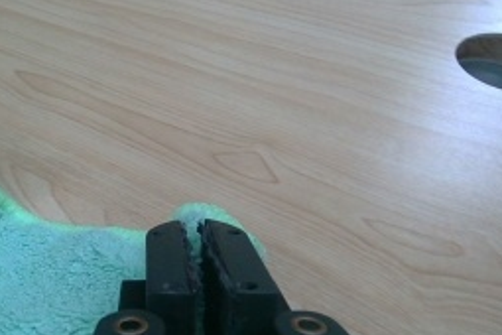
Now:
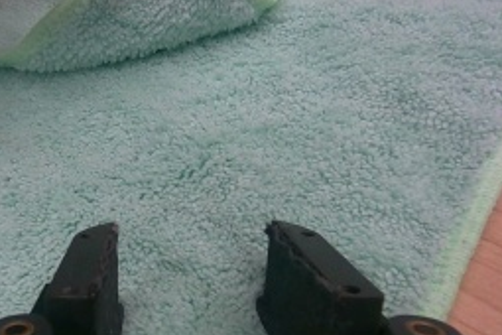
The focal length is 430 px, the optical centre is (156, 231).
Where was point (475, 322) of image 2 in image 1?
out of view
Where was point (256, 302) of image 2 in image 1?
moved
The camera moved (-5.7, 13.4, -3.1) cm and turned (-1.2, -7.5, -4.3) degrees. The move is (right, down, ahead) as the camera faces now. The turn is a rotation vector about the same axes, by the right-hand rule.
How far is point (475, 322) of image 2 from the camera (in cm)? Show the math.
Match in image 1: out of view, so can't triangulate
Depth ≈ 10.1 cm
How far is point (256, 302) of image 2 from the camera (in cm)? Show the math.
Match in image 1: it moved, so can't triangulate
Depth ≈ 9.4 cm
